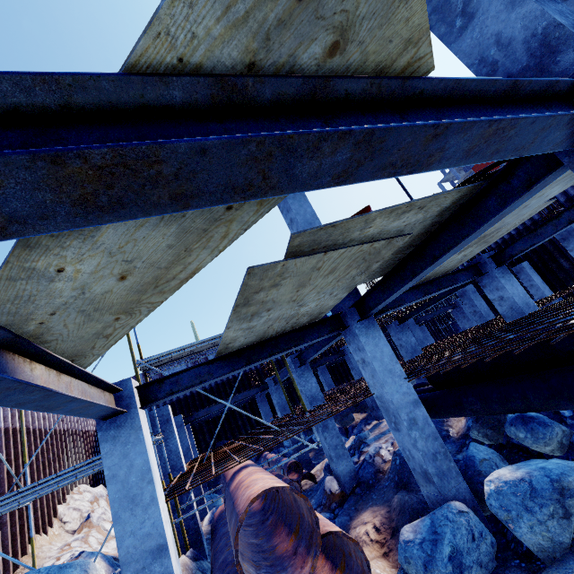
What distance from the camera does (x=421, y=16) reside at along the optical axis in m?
1.29

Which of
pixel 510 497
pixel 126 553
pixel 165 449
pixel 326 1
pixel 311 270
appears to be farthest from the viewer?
pixel 165 449

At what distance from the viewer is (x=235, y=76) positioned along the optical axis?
3.85 feet

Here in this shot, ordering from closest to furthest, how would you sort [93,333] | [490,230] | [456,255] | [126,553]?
[93,333] → [126,553] → [490,230] → [456,255]

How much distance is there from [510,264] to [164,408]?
22.1 metres

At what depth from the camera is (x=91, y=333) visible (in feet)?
8.66

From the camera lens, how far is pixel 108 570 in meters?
8.91

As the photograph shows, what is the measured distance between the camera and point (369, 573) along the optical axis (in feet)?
15.4

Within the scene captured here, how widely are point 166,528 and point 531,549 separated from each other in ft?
16.9

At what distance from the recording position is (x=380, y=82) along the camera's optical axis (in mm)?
1482

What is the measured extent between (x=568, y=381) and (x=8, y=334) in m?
7.32

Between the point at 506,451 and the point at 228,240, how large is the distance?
7877 millimetres

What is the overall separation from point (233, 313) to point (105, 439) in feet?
9.91

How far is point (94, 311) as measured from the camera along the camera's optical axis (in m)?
2.34

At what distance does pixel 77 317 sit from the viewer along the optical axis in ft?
7.56

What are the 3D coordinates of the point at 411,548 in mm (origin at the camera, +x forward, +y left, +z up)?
(4805, -2080, -4377)

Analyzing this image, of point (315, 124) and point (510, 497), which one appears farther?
point (510, 497)

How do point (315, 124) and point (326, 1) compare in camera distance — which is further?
point (315, 124)

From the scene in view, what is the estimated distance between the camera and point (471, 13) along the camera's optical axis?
9.47ft

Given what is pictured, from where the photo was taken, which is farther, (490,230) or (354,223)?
(490,230)

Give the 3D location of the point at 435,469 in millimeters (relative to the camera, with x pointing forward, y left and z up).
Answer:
(5402, -2794, -3436)

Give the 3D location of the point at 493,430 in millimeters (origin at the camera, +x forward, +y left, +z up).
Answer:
(6930, -4992, -3454)

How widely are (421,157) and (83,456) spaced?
2229cm
